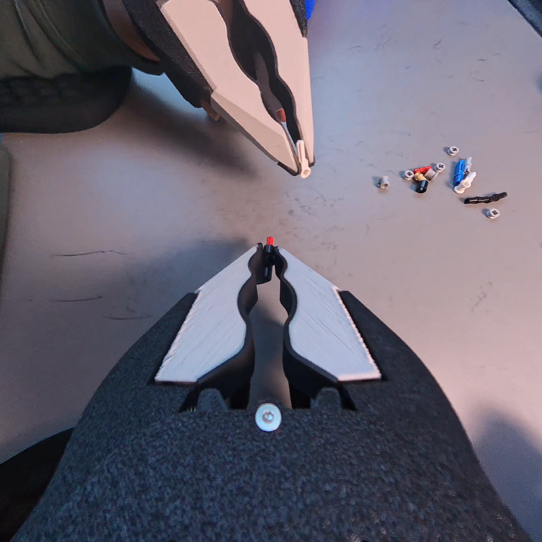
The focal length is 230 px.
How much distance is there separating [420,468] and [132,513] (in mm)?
53

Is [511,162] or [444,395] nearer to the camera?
[444,395]

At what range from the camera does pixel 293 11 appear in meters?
0.12

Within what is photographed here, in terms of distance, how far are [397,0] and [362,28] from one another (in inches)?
2.94

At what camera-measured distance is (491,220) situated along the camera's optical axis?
18.2 centimetres

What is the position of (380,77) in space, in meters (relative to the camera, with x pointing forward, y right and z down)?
(0.240, 0.115, -0.204)

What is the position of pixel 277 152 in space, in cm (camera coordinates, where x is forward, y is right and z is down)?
(14.1, 0.4, -7.4)

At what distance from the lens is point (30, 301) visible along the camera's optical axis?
167 mm

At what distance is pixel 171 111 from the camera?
0.23 metres

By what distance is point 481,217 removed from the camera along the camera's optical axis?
183 millimetres

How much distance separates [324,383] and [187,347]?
4.3 cm

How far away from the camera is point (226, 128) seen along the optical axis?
22.0 centimetres

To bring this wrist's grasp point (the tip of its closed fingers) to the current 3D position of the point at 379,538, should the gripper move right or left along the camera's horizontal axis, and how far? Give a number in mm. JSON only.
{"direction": "right", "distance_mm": 18}

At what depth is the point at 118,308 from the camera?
0.16m

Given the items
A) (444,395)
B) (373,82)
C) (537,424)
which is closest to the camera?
(444,395)

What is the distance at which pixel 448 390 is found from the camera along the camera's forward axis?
0.14m

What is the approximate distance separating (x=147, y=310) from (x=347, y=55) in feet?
1.09

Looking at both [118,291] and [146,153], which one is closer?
[118,291]

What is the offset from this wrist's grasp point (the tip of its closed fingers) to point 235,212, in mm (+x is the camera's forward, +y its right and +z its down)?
(36, -30, -34)

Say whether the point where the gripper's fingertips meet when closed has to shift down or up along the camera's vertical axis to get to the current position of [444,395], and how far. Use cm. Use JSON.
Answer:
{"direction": "down", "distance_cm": 4.7}

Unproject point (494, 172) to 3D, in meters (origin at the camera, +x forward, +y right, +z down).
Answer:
(0.197, 0.194, -0.086)

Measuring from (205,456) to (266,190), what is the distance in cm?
18.5

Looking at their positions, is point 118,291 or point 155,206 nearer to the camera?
point 118,291

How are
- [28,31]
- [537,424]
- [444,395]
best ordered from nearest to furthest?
[444,395] < [537,424] < [28,31]

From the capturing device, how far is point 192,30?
4.53 inches

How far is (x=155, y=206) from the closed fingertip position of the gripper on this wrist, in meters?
0.11

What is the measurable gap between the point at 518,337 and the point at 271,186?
20.9cm
